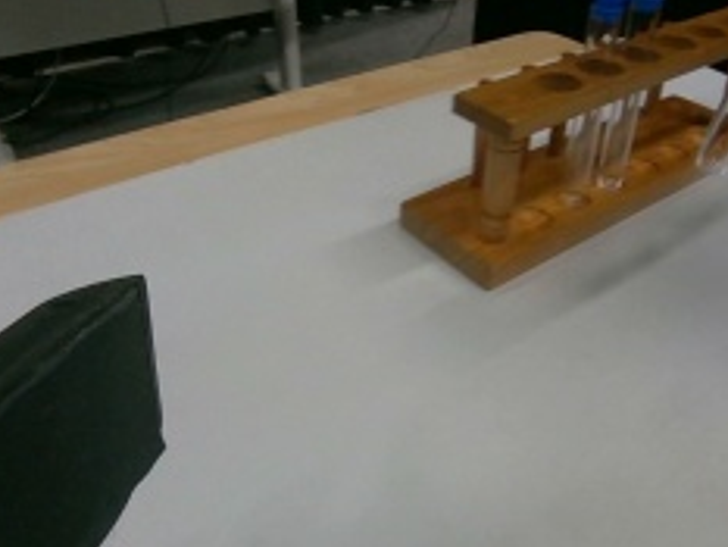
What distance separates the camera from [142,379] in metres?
0.085

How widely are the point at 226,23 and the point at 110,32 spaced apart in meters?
0.624

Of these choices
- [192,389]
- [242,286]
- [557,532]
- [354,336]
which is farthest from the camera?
[242,286]

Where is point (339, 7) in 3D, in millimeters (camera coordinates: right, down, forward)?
(-83, -931, 2400)

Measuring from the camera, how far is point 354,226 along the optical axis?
357 mm

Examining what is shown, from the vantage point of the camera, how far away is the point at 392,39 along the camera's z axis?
2333mm

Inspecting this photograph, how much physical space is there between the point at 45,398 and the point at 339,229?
289mm

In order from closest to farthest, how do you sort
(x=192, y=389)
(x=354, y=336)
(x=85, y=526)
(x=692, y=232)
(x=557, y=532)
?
(x=85, y=526) → (x=557, y=532) → (x=192, y=389) → (x=354, y=336) → (x=692, y=232)

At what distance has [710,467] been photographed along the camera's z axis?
235mm

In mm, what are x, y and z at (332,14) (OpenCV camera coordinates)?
(-104, -906, 2395)

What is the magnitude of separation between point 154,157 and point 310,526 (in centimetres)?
30.7

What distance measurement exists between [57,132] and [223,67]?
21.50 inches

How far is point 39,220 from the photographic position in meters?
0.365

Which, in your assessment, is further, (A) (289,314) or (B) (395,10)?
(B) (395,10)

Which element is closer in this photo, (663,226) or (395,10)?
(663,226)

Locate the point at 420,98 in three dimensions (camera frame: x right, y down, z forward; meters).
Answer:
(0.041, -0.124, 0.480)

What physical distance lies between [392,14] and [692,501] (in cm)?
253.0

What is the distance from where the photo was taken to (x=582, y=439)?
0.246 meters

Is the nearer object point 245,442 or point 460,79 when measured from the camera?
point 245,442

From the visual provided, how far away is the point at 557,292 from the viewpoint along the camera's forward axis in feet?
1.023

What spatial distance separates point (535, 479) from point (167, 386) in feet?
0.477

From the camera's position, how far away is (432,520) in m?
0.222

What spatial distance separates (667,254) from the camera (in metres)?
0.333
